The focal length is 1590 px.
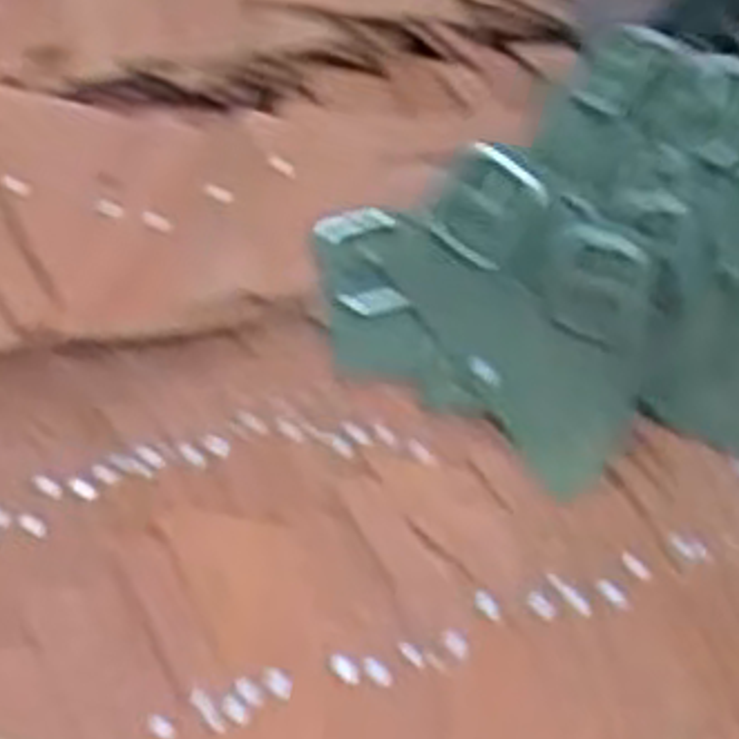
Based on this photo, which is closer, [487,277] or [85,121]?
[487,277]

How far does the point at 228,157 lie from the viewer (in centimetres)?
78.6

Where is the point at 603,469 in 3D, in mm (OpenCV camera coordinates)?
(101, 43, 681)

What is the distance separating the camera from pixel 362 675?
2.038 feet

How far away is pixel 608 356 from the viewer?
2.217ft

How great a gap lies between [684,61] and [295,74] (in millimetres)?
228

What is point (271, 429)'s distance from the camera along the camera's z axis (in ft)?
2.274

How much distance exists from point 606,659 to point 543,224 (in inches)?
7.46

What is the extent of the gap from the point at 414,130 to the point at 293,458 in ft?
0.700

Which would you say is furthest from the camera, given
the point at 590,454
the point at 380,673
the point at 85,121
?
the point at 85,121

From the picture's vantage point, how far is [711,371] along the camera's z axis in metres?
0.666

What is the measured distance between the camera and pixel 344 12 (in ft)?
2.808

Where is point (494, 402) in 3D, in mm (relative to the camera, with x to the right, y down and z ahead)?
(55, 15, 698)

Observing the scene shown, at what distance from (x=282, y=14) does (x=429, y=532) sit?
1.069ft

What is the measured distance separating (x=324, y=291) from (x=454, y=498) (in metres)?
0.114

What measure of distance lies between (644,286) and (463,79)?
9.28 inches

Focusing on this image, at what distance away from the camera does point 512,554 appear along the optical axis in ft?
2.120

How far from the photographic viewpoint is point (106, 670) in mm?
657

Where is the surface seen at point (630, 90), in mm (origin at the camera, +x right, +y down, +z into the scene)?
(120, -129, 724)

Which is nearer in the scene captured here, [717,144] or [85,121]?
[717,144]

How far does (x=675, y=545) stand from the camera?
0.639 m

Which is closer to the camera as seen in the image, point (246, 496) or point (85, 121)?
point (246, 496)

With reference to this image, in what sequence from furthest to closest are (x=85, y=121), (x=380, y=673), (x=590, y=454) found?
(x=85, y=121) > (x=590, y=454) > (x=380, y=673)
